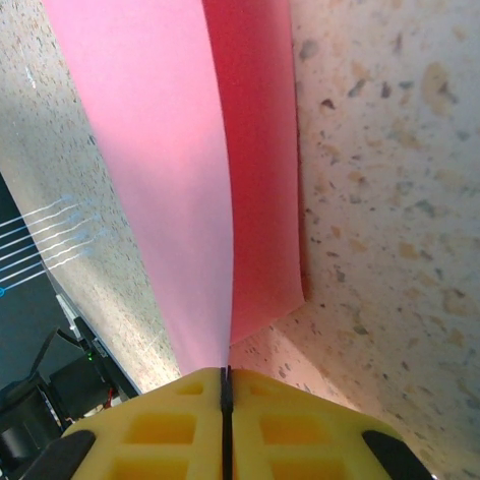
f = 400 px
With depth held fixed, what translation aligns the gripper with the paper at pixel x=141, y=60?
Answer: Left 2.0 centimetres; up 6.9 centimetres.
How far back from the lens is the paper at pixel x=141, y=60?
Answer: 9.0 centimetres.
